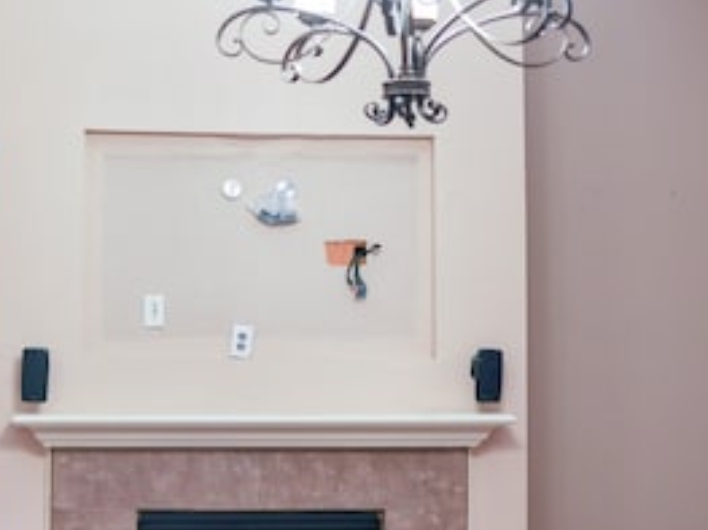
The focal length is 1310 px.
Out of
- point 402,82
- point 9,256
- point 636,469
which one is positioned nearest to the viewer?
point 402,82

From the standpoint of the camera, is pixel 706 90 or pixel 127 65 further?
pixel 706 90

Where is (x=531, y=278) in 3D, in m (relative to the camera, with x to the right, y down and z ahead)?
(0.72, 0.06, 5.59)

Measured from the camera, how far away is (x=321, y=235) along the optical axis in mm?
4777

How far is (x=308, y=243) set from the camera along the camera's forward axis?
15.6 feet

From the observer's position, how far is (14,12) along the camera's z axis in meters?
4.56

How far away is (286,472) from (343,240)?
0.85m

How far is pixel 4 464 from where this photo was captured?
14.7 ft

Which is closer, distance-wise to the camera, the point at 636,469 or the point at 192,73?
the point at 192,73

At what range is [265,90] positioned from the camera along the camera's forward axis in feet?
15.5

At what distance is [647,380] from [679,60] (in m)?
1.34

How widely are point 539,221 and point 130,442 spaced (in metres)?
2.03

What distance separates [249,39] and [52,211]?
37.1 inches

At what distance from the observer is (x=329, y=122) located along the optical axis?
4.75 metres

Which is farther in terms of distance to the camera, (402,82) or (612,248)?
(612,248)

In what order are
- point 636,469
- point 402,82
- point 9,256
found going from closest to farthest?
point 402,82 → point 9,256 → point 636,469

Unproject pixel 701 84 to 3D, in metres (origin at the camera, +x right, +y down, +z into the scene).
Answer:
(1.42, -0.75, 5.75)

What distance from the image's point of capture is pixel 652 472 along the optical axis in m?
5.64

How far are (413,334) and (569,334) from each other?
1033 mm

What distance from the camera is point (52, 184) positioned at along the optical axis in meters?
4.55

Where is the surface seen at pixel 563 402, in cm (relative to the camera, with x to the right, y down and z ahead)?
(85, 56, 560)

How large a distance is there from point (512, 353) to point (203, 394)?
112cm

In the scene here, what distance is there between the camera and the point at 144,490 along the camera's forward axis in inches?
180
